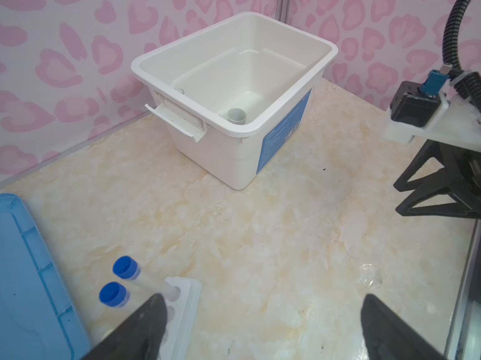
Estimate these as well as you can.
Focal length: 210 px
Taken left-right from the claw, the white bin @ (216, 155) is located 3 inches to the left.
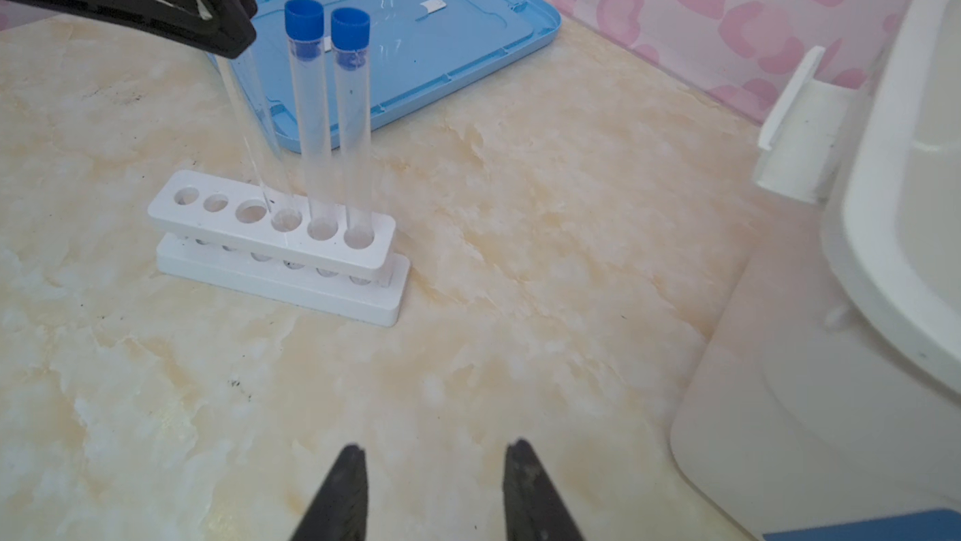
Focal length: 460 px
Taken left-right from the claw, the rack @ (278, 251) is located 3 inches to the left.
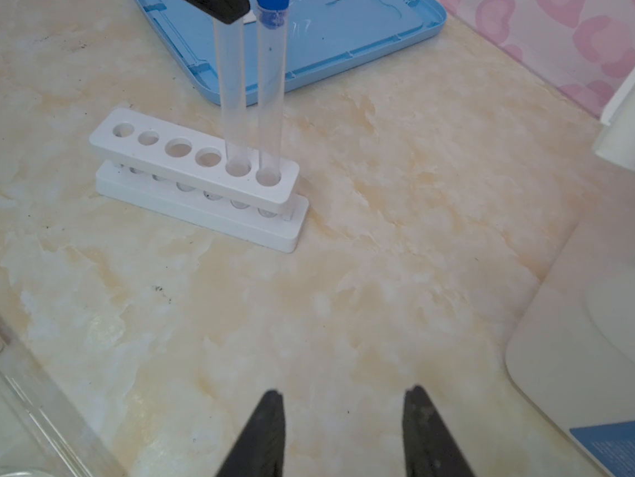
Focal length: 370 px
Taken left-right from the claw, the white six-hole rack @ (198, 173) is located 4 inches to the left.
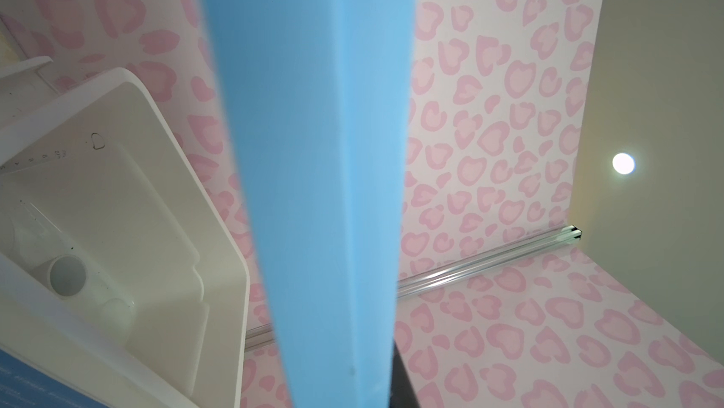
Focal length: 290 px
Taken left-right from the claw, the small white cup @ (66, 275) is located 12 inches to the left.
